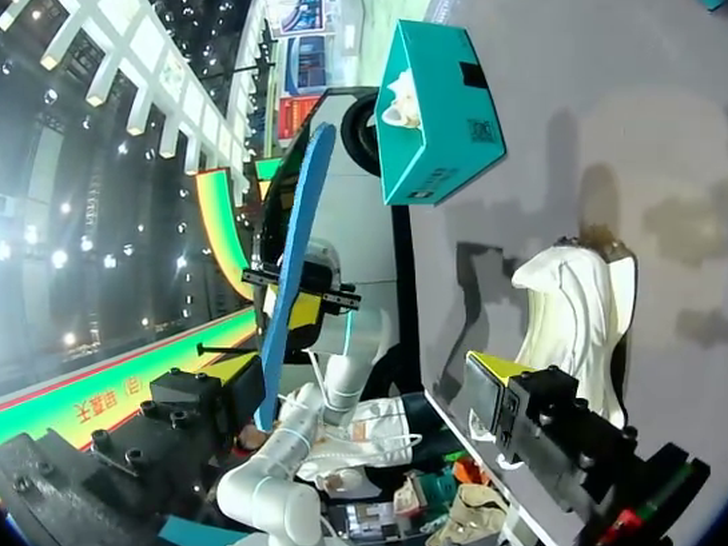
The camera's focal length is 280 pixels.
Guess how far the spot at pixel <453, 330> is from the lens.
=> The spot at pixel <453, 330> sits about 0.682 m away.
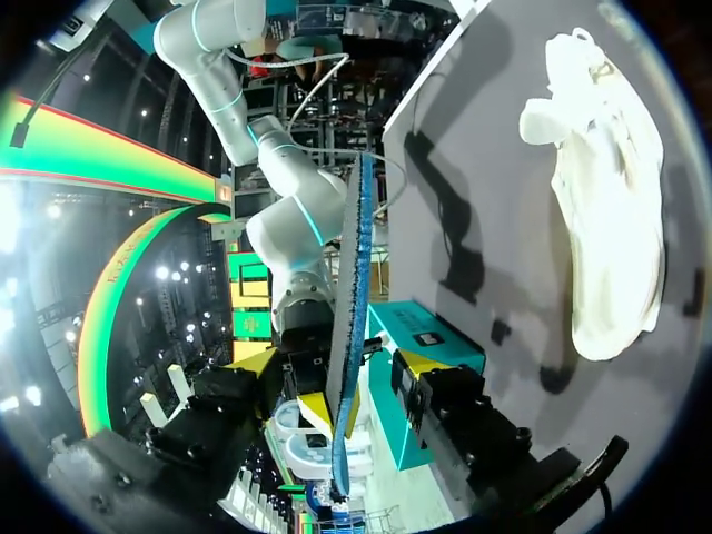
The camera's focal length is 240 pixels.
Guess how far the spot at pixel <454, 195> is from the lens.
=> The spot at pixel <454, 195> sits about 0.430 m away.
